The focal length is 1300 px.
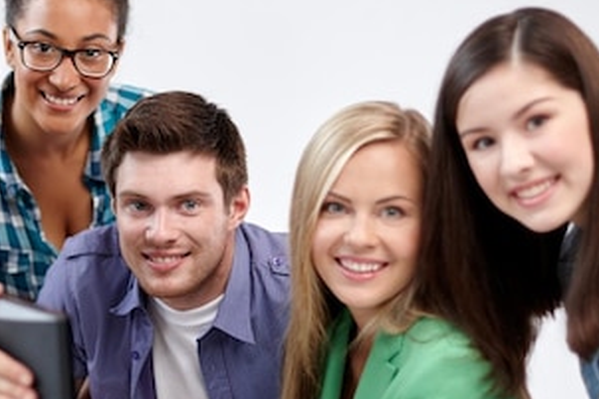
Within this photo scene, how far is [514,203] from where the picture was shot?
4.62ft

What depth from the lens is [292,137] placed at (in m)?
3.37

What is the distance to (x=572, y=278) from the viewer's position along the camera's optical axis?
1464 mm

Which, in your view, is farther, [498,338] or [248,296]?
[248,296]

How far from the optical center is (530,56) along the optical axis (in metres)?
1.39

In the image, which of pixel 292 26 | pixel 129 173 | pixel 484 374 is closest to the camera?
pixel 484 374

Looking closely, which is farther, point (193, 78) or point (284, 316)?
point (193, 78)

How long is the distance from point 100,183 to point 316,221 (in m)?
0.85

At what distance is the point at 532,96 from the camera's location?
1380 mm

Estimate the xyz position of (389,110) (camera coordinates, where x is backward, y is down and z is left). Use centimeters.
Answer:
(-157, -11, -11)

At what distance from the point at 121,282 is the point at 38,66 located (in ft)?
1.39

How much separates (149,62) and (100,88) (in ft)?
4.19

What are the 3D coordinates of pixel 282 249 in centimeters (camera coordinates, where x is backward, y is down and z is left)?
(-202, 8, 3)

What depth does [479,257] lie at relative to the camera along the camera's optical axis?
1517mm

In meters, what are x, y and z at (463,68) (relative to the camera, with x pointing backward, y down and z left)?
(-1.43, -0.14, -0.18)

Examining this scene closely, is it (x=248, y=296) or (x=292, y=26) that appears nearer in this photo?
(x=248, y=296)

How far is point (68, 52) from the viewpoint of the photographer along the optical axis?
2.10 meters

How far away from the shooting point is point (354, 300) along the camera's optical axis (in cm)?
156

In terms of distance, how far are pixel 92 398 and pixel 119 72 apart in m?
1.68

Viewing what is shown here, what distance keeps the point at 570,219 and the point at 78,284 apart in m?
0.79

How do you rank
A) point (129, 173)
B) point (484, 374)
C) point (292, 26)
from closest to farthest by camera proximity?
point (484, 374) → point (129, 173) → point (292, 26)

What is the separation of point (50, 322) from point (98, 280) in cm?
90

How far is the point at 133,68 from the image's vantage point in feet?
11.3
